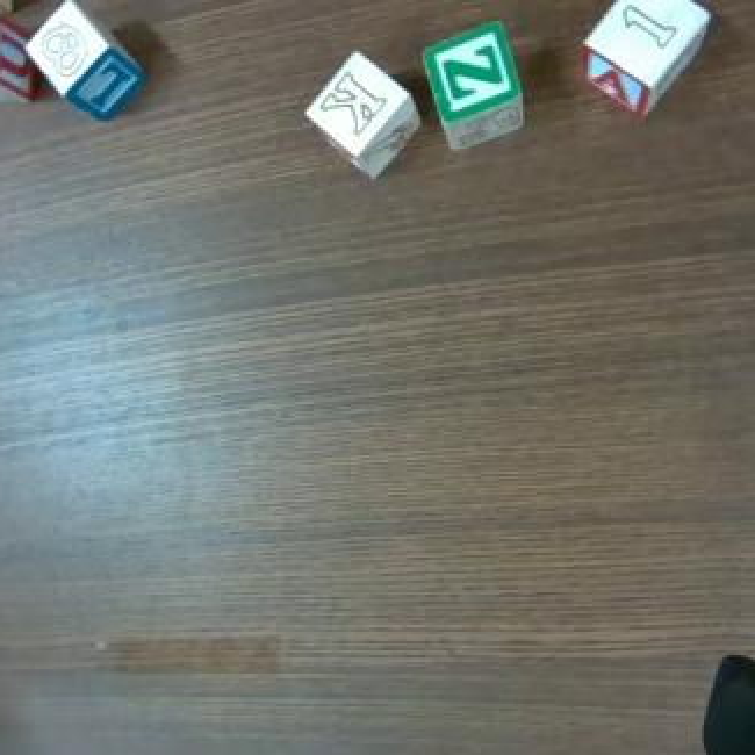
Can I get the width of the cream cube at <363, 112> (centimeters)? -> 3.6
